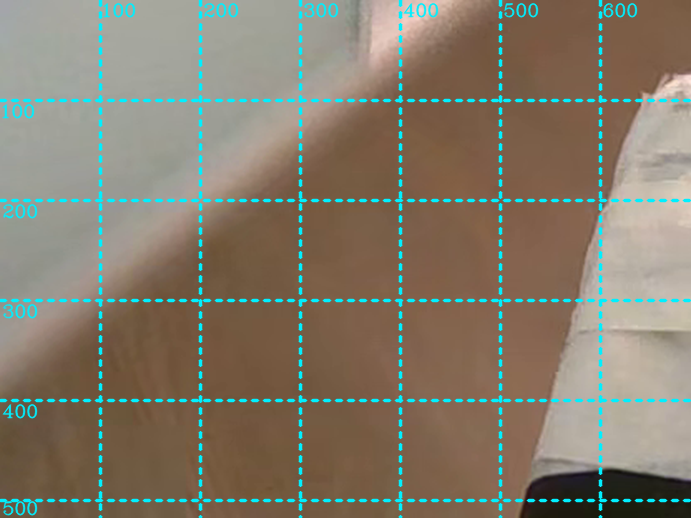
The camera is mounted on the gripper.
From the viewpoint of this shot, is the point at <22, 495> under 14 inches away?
no
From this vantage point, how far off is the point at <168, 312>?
That's 35.5 inches.
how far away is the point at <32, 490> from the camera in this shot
Roughly 34.3 inches.
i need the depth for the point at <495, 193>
Roughly 37.5 inches from the viewpoint.
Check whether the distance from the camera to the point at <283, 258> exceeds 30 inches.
yes
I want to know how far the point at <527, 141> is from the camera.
Close to 38.0 inches.
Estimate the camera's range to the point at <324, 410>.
35.3 inches.
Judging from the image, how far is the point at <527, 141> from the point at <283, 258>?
Around 9.5 inches.
